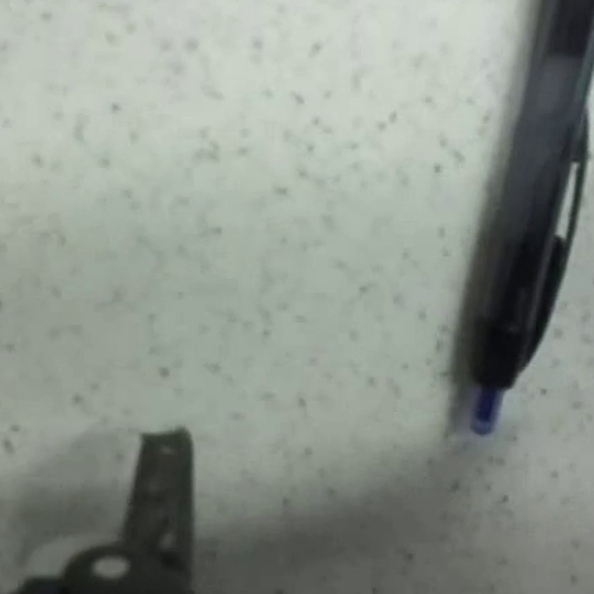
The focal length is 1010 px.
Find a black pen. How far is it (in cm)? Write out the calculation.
Position in the image: (513, 323)
Endpoints: (513, 135), (586, 151)
Apparent span = √((586 - 513)² + (151 - 135)²) = 75 px
Physical span ≈ 1.3 cm
Depth = focal length × physical span / apparent span = 1010 × 1.3 / 75 = 17.5 cm
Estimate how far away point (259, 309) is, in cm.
17.6
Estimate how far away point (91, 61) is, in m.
0.15
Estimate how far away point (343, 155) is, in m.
0.17
